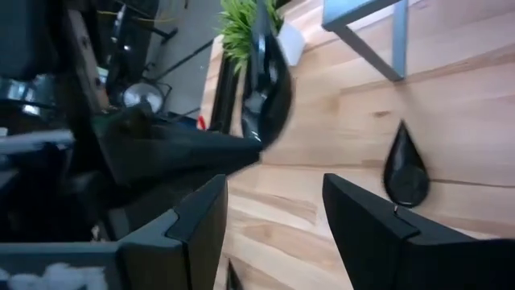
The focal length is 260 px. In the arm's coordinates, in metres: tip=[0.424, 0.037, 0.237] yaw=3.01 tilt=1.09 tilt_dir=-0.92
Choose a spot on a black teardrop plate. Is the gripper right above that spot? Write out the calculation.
Black teardrop plate: at (405, 174)
Going straight down, the gripper lands at: (474, 210)
Gap right in the image ≈ -0.051 m
Gap up in the image ≈ 0.042 m
Image right, in the arm's axes = (cos(yaw), sin(yaw)) = (cos(3.01), sin(3.01)) = (-0.991, 0.131)
Image up, in the arm's axes = (-sin(yaw), cos(yaw)) = (-0.131, -0.991)
Move = gap right * image right + gap up * image up = -0.051 * (-0.991, 0.131) + 0.042 * (-0.131, -0.991) = (0.045, -0.048) m
New position = tip + move = (0.424, 0.037) + (0.045, -0.048) = (0.469, -0.011) m
Length of the move = sqrt(0.045^2 + (-0.048)^2) = 0.066 m
Lined up (within 0.02 m)? 0.066 >= 0.02, so no
